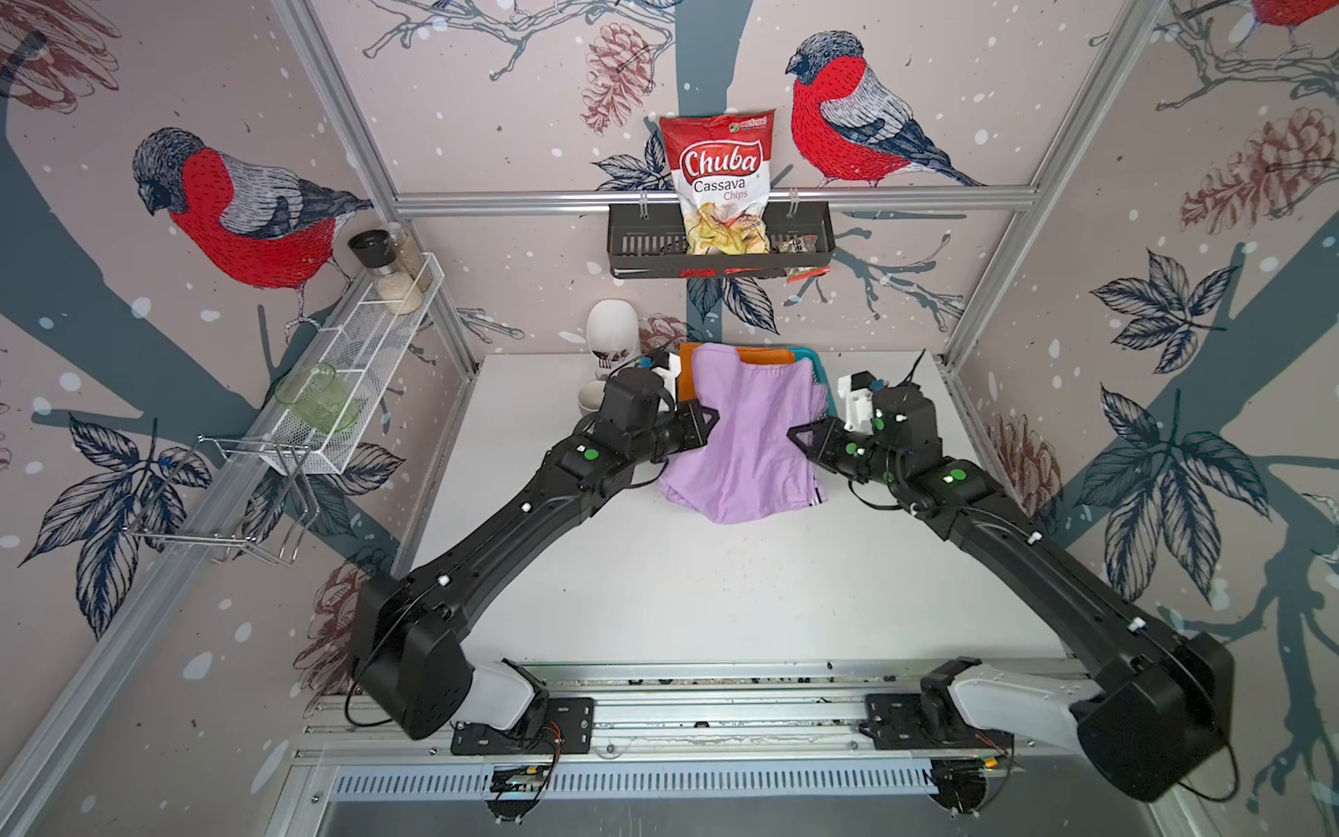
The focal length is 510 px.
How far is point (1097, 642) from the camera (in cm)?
42.7
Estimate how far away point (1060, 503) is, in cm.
93.2
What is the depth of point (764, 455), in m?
0.798
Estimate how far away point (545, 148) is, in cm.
90.4
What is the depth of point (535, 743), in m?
0.724
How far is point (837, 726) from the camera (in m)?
0.759
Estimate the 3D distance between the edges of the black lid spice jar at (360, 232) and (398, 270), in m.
0.082
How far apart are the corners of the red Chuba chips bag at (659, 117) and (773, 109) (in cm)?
18.0
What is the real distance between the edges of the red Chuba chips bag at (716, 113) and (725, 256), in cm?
21.9
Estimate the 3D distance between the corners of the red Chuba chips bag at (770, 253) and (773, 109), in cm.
22.1
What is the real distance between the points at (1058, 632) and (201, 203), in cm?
103.7
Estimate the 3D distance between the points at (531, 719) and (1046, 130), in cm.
122.7
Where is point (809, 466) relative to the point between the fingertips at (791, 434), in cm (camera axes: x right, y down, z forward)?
1.8, 4.3, -4.1
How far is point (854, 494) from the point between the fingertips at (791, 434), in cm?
14.6
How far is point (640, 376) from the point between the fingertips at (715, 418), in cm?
20.3
